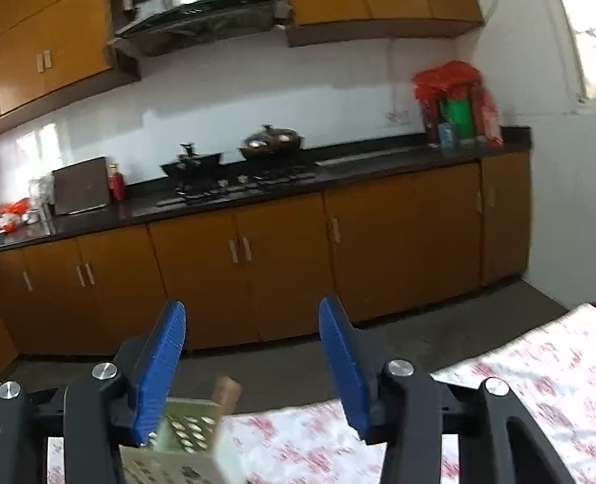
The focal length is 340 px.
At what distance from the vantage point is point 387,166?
1.458m

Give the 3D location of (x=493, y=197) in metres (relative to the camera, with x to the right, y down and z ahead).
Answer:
(0.988, -0.199, 1.481)

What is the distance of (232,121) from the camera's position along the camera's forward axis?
1.798m

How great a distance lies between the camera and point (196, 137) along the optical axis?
1799 millimetres

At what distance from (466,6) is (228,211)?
1725 millimetres

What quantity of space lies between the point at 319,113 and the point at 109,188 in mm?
1311

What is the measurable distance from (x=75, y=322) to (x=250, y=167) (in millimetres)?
1226

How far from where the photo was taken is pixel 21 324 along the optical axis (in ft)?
4.677

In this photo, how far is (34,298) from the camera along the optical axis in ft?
4.543

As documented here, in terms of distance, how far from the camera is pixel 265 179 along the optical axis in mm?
1513

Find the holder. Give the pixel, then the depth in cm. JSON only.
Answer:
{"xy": [188, 461], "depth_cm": 22.5}

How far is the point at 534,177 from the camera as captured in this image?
1.458m

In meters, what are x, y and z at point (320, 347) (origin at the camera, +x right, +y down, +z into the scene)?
(0.113, 0.502, 1.556)

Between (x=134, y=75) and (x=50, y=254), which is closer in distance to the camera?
(x=50, y=254)

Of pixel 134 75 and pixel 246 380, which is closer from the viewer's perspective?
pixel 246 380

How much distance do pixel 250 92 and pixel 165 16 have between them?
2.229ft

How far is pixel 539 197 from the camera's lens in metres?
1.459

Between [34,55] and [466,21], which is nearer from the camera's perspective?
[34,55]
